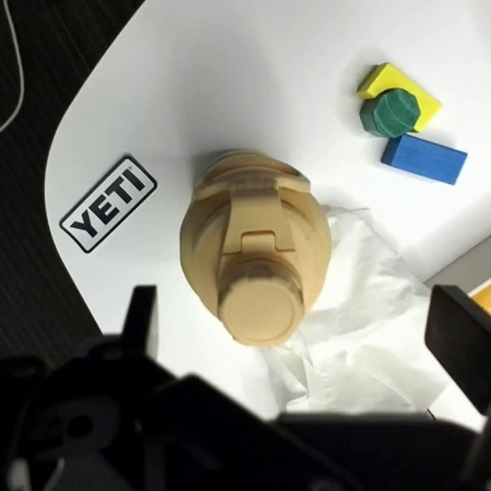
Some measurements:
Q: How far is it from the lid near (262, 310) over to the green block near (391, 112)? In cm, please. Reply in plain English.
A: Around 27.5 centimeters.
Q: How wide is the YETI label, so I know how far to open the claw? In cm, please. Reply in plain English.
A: Around 4.4 centimeters across.
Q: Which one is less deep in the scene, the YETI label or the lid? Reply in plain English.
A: Pretty sure it's the lid.
